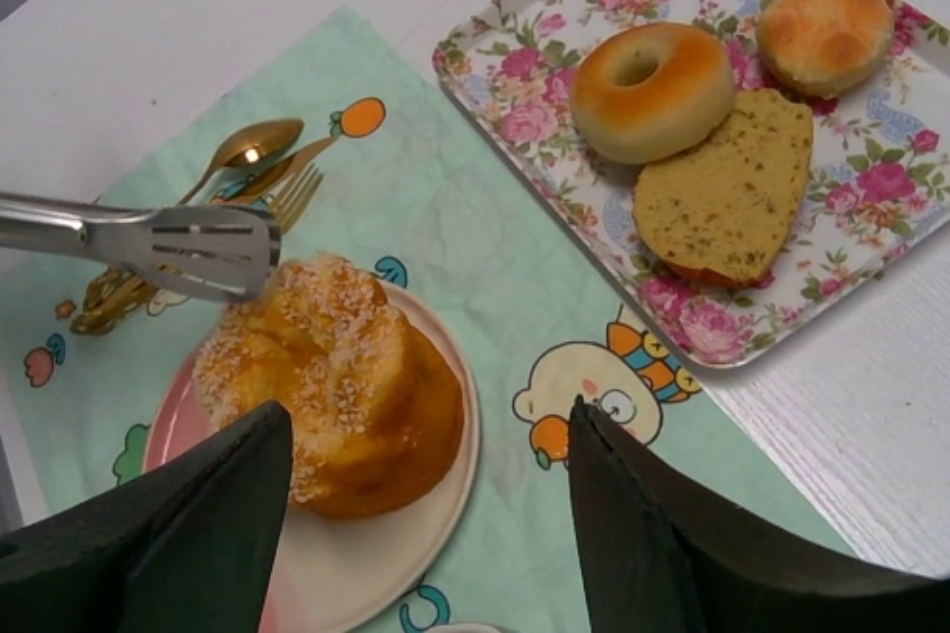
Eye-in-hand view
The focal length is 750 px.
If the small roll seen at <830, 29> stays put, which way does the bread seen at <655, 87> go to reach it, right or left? right
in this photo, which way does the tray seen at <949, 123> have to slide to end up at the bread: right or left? left
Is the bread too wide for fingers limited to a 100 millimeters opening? nope
